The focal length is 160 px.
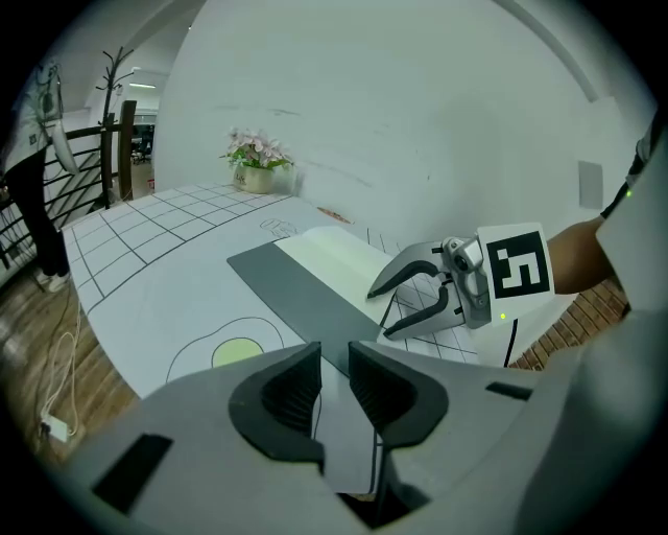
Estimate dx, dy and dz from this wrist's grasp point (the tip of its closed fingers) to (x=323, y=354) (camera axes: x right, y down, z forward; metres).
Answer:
(-0.020, 0.035, 0.035)

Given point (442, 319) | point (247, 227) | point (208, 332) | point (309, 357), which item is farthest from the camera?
point (247, 227)

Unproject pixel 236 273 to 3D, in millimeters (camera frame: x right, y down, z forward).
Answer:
(-127, 9, 183)

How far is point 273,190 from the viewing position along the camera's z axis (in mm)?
538

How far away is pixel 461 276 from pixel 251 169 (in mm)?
544

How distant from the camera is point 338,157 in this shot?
1.581 ft

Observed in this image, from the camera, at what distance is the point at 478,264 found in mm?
119

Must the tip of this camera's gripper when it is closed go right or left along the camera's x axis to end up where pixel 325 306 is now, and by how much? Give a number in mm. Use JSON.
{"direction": "left", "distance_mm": 21}

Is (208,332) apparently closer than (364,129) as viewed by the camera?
Yes

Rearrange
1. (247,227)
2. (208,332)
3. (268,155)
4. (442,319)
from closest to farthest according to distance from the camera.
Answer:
1. (208,332)
2. (442,319)
3. (247,227)
4. (268,155)

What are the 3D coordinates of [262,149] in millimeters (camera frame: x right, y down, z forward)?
(-195, -311, 344)

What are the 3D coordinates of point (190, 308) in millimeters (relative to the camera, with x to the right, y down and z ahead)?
(-145, 43, 122)

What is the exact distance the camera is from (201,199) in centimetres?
29.5

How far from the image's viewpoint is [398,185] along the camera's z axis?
489mm

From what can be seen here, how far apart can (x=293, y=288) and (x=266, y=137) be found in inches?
17.12

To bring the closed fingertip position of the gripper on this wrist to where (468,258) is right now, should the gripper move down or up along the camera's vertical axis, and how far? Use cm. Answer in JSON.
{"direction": "up", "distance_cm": 6.0}

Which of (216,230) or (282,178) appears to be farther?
(282,178)

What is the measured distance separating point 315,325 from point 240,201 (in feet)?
1.236

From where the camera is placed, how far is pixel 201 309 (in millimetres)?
128

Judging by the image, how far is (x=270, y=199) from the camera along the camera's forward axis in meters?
0.447

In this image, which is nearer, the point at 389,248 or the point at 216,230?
the point at 216,230

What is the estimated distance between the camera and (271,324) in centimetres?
15.1

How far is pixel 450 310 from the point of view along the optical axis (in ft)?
0.492

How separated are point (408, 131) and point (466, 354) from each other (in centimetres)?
63.2

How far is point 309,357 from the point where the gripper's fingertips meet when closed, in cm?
3.1

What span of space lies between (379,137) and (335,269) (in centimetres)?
48.0

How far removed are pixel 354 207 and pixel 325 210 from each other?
4.23 inches
